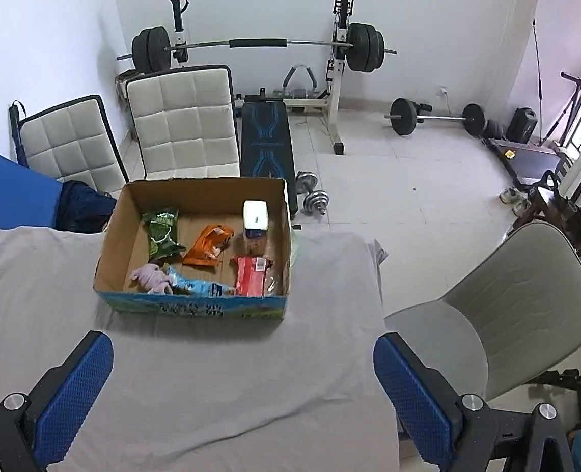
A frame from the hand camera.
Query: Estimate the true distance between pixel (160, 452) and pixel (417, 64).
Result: 268.9 cm
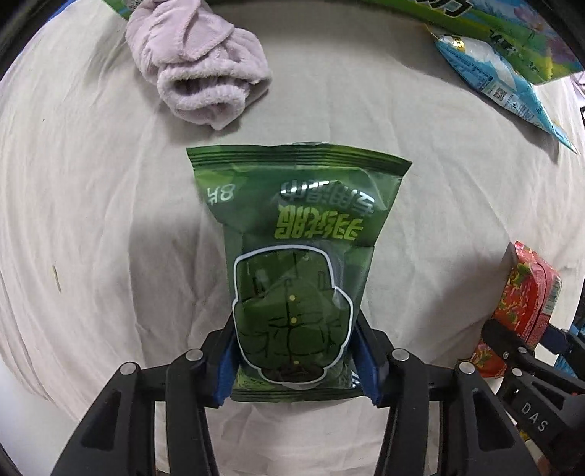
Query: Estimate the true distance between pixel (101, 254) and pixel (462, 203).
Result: 20.8 cm
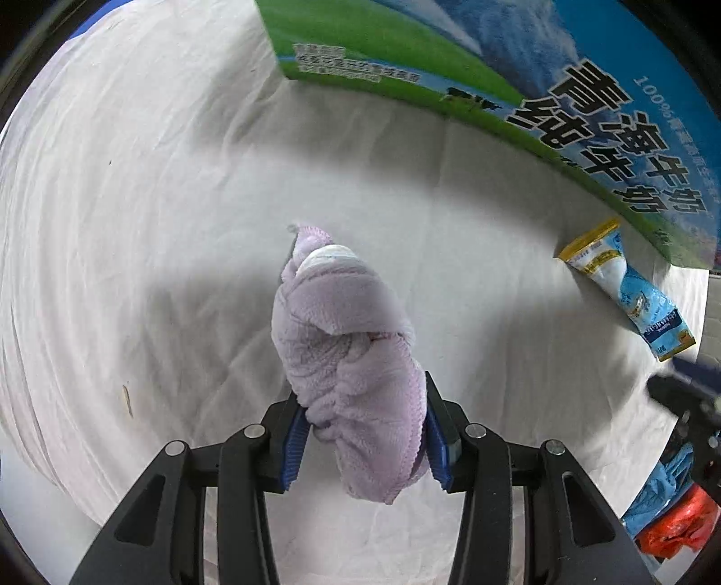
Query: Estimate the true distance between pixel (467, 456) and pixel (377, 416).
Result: 2.9 cm
